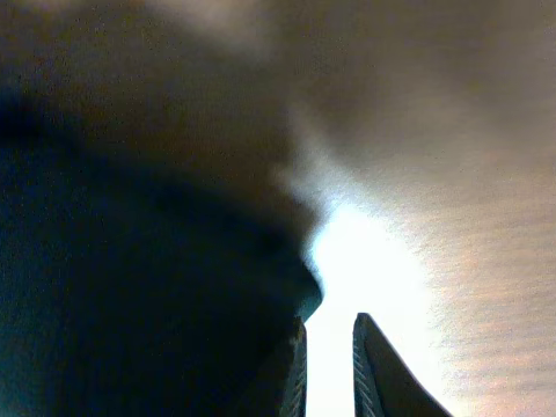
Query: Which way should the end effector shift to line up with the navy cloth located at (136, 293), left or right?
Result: Looks like left.
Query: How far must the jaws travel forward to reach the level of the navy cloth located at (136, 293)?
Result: Approximately 2.7 cm.
